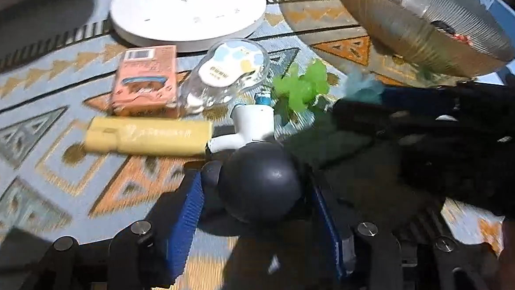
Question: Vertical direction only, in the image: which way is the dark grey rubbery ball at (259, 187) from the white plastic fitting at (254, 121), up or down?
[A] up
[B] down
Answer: B

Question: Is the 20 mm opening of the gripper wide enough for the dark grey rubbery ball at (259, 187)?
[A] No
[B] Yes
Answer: A

